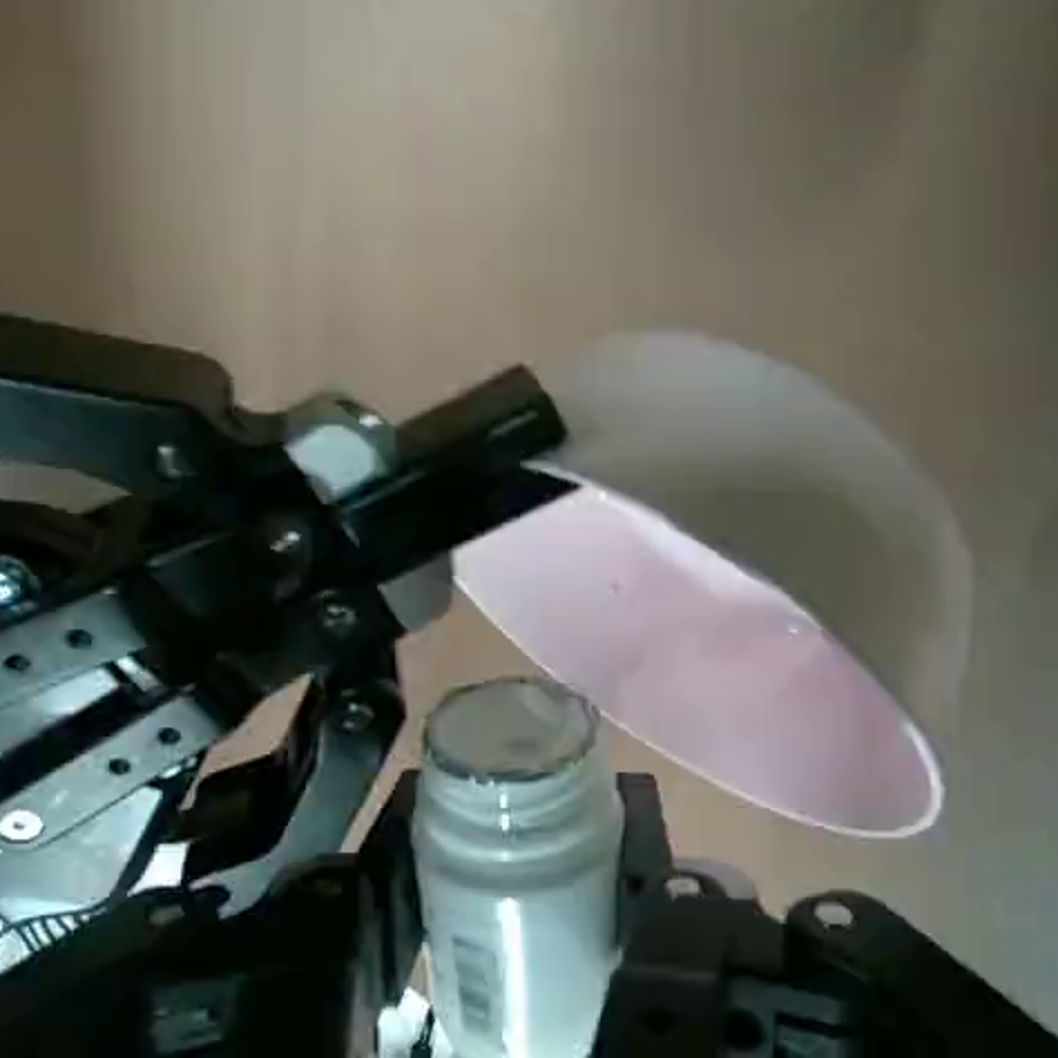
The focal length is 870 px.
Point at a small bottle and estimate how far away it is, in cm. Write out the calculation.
Location: (516, 889)
Opposite edges: (416, 867), (619, 867)
Apparent size = 619 - 416 = 203 px
Actual size ≈ 2.9 cm
Depth = focal length * actual size / apparent size = 870 * 2.9 / 203 = 12.4 cm
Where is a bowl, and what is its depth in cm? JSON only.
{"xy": [719, 681], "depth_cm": 22.7}
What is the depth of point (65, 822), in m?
0.132
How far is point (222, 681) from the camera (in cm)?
13.1
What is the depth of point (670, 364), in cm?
15.1
